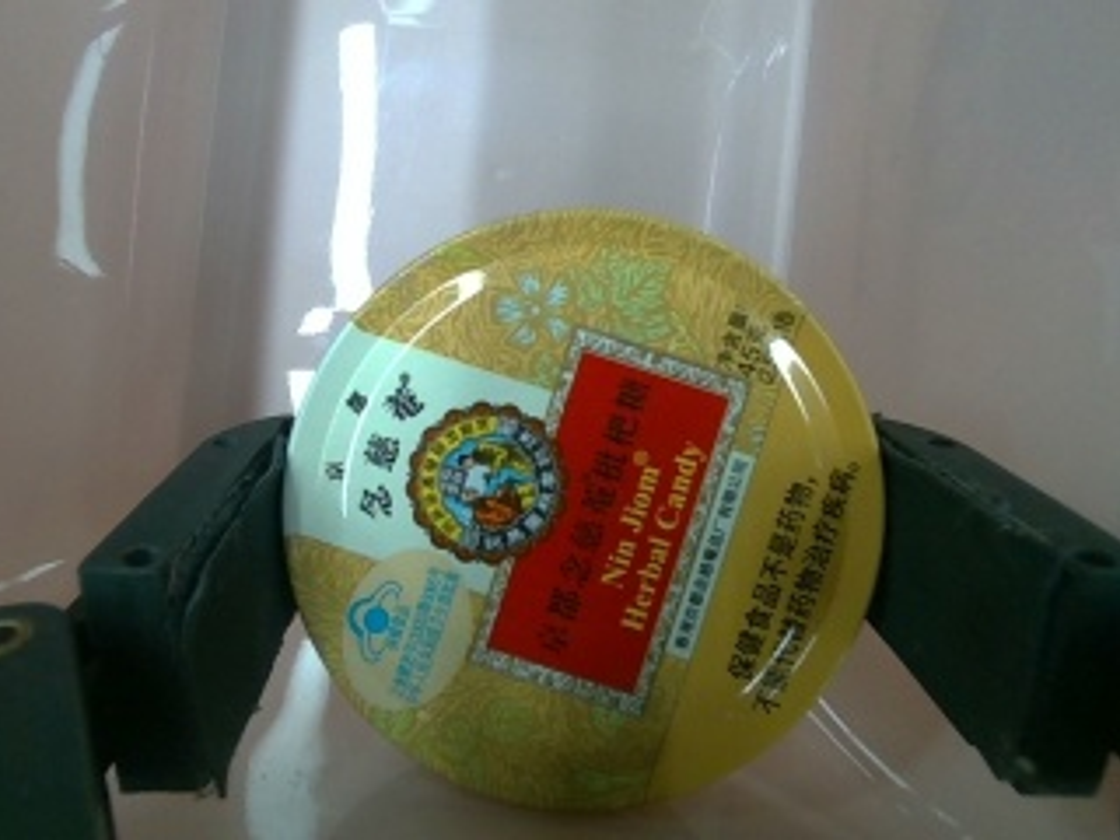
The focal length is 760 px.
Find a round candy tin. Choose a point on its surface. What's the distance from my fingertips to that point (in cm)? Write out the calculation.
Where the fingertips would meet: at (555, 470), depth ≈ 11.4 cm
Round candy tin: at (586, 481), depth ≈ 8.3 cm
Ahead = object depth − fingertip depth = 8.3 − 11.4 = -3.1 cm
Right of the fingertips ≈ 0.1 cm
Down from the fingertips ≈ -0.1 cm
Distance = √(ahead² + right² + down²) = √((-3.1)² + 0.1² + (-0.1)²) = 3.1 cm
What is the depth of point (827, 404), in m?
0.083
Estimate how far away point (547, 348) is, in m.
0.082
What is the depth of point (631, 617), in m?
0.084
